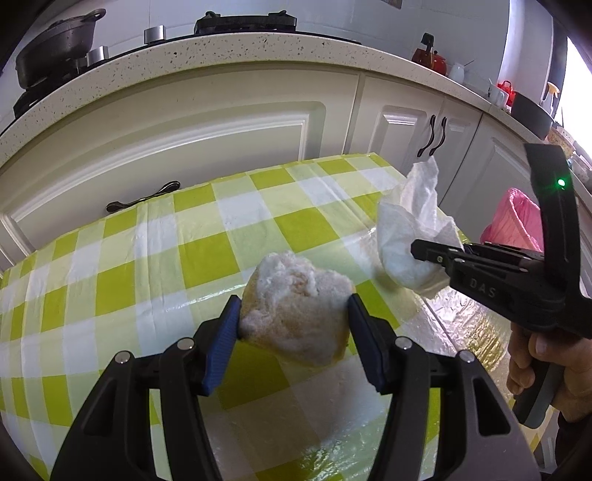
Please tell me the depth of the point at [348, 100] as seen from the camera.
0.325 m
What is the distance between the camera and the point at [442, 181]?
0.706 m
So how far away from us is the point at [332, 297] in this picture?
0.118 m
Depth to the point at [202, 124], please.
0.261 m
Is the distance from the camera to the point at [289, 416] greater than the distance to the point at [329, 352]?
yes
I'd like to know the distance between the point at [329, 352] and the point at [289, 416].
0.082 m
